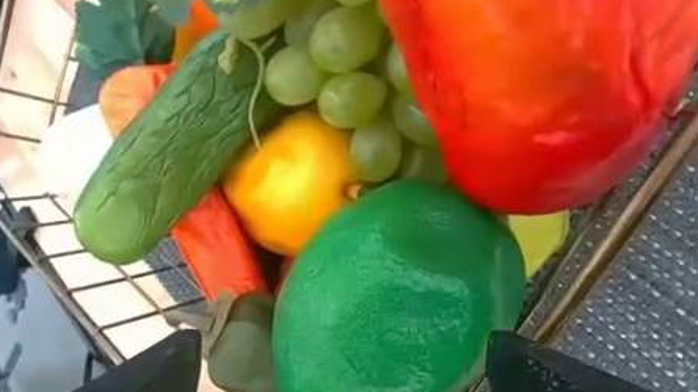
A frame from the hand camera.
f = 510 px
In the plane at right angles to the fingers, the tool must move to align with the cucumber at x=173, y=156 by 5.2 centimeters to the left and 3.0 centimeters up.
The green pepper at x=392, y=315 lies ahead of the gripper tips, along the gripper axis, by 1.7 centimeters.
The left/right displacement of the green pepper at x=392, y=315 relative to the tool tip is 1.3 centimeters to the right.
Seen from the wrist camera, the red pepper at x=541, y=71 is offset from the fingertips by 3.3 centimeters to the right.
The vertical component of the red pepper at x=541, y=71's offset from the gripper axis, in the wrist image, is 5.6 centimeters up.
